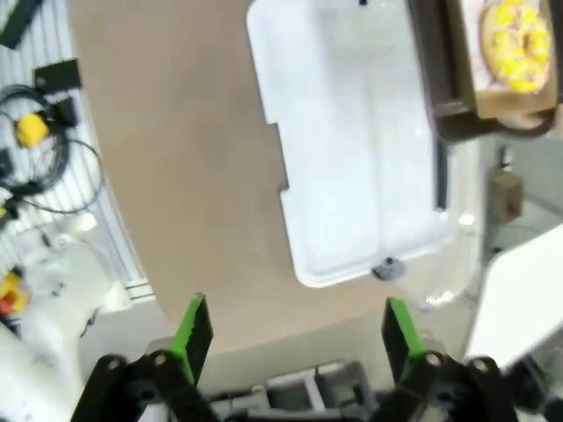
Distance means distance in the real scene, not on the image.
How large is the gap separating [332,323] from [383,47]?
19.61 inches

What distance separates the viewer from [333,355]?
190.8 centimetres

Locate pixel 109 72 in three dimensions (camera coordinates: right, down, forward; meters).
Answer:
(-0.240, -0.198, 0.356)

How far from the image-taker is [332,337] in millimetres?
1847

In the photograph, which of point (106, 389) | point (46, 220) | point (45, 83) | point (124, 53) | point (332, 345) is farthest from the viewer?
point (332, 345)

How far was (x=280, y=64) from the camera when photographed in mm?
401

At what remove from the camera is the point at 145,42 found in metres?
0.353

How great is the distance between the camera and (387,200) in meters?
0.514

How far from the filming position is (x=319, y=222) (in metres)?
0.503

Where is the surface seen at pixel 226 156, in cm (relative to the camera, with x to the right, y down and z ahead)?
(-8.3, -8.6, 43.8)

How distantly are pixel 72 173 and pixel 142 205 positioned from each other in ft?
0.769

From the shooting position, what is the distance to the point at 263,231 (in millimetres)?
493

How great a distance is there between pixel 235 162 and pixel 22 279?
0.588 m

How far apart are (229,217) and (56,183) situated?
382mm

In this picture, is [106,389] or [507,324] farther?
[507,324]

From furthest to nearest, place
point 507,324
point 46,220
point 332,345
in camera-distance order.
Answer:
point 332,345, point 507,324, point 46,220

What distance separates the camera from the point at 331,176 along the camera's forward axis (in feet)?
1.568

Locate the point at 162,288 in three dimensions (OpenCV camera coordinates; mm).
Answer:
(-204, 117, 492)

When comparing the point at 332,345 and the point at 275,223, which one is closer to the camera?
the point at 275,223

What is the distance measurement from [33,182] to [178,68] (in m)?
0.405

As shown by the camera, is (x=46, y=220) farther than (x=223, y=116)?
Yes

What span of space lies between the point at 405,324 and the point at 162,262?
0.439 meters

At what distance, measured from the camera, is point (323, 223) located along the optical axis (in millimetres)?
505
